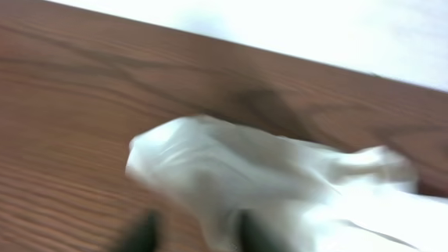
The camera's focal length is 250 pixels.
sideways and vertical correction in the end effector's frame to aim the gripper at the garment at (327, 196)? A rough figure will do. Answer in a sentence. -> You'd move 6 in right and 5 in down.
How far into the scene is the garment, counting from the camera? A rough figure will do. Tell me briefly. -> Estimated at 12 in.
